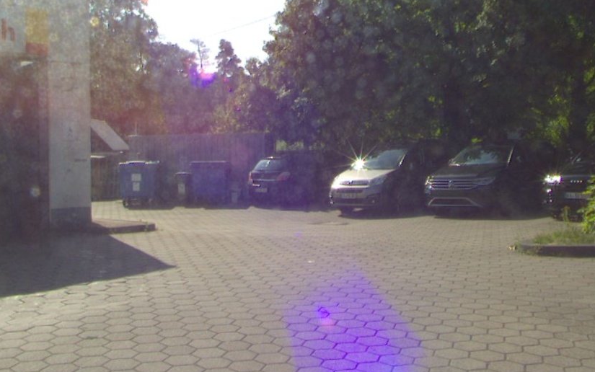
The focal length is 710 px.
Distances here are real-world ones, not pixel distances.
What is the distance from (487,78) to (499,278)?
39.5 ft

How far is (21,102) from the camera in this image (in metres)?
14.8

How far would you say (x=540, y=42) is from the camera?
55.1ft

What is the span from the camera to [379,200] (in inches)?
693

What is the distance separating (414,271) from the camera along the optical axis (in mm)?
8246

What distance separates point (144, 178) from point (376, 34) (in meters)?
8.42

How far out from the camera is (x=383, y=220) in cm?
1697

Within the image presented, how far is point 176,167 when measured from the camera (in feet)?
76.9

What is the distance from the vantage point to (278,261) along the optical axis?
30.3ft

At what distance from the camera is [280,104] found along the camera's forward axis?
2289cm

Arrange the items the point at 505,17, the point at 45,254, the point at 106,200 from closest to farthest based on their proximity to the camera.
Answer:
the point at 45,254 → the point at 505,17 → the point at 106,200

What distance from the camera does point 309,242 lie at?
36.8ft

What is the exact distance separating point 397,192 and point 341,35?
256 inches

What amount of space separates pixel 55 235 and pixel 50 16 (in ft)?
12.8

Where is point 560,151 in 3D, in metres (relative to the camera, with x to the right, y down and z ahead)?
(8.74, -1.15, 24.19)

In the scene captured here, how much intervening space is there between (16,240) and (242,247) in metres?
3.84

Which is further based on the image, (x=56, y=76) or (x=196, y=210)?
(x=196, y=210)

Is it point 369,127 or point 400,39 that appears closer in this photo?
point 400,39

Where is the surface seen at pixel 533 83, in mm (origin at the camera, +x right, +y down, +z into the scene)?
(7115, -2983, 21808)

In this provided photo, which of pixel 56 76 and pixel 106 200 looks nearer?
pixel 56 76

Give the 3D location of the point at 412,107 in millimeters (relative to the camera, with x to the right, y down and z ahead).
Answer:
(3415, -2268, 21246)

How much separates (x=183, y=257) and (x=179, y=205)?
40.6 ft

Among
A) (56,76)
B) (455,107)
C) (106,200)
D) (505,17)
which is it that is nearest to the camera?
(56,76)
